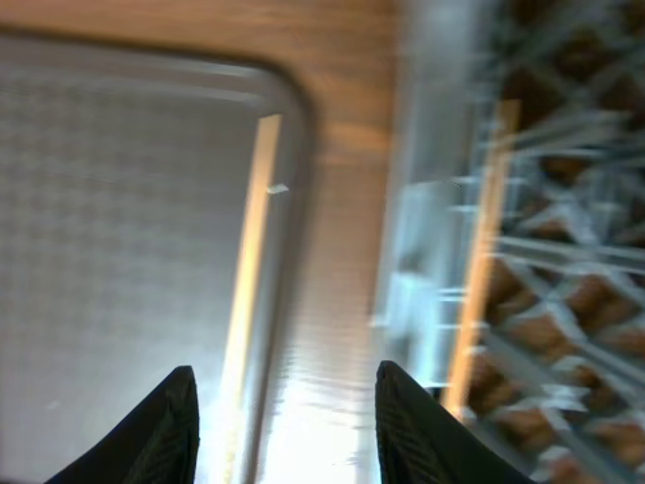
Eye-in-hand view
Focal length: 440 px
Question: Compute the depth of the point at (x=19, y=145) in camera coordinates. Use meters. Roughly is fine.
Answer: It's roughly 0.26 m from the lens.

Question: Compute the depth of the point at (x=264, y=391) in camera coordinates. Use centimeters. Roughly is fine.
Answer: Around 27 cm.

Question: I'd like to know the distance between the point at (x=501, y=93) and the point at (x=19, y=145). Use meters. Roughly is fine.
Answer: Somewhere around 0.29 m.

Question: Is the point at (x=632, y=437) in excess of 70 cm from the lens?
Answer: No.

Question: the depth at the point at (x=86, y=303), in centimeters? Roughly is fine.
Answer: It's roughly 27 cm from the lens.

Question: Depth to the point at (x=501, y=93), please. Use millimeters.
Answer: Its depth is about 244 mm.

